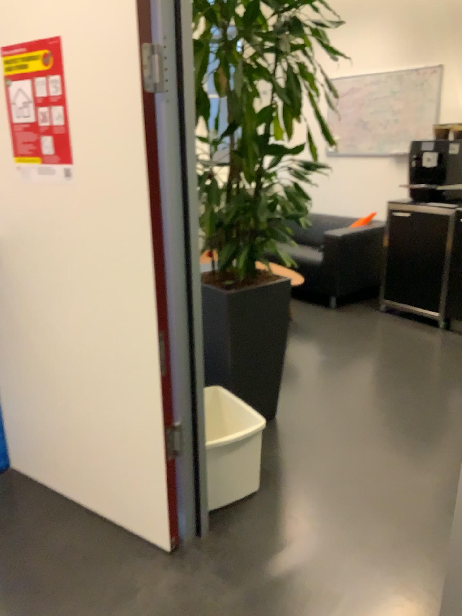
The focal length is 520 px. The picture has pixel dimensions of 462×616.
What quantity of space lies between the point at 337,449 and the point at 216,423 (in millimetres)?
677

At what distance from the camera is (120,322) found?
1617mm

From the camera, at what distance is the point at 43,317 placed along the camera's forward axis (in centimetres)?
185

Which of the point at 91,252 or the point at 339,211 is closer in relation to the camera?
the point at 91,252

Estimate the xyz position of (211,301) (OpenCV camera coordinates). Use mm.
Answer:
(-79, -2, 2236)

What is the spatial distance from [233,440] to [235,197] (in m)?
1.03

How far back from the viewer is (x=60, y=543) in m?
1.85

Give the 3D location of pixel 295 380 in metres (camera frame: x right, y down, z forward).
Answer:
(0.40, 0.47, 3.12)

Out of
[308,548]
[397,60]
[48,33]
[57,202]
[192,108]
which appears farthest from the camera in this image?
[397,60]

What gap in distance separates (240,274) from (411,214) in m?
2.04

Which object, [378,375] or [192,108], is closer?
[192,108]

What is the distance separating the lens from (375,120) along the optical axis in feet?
15.0

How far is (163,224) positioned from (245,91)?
91cm

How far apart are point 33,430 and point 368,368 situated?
204 centimetres

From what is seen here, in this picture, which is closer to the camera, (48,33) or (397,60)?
(48,33)

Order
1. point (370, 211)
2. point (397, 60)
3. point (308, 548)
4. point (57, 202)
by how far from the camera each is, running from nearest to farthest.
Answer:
point (57, 202) → point (308, 548) → point (397, 60) → point (370, 211)

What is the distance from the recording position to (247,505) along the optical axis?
2053 millimetres

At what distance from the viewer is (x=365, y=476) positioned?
220cm

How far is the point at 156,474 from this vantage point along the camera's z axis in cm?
171

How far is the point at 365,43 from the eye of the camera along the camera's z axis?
4480mm

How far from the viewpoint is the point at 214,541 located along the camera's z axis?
1.86 m

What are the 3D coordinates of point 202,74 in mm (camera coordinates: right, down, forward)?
(-114, -929, 2127)

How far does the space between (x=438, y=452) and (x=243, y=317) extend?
1087 millimetres
